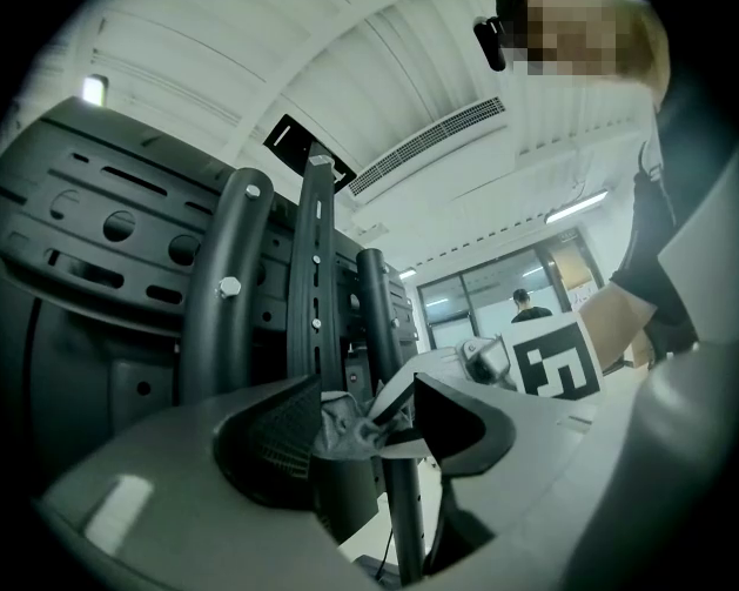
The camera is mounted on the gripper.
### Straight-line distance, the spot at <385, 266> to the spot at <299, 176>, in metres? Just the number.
1.69

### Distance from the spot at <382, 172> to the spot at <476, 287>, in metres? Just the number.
3.03

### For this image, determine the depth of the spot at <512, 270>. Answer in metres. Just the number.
2.94

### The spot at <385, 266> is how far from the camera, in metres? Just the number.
0.30

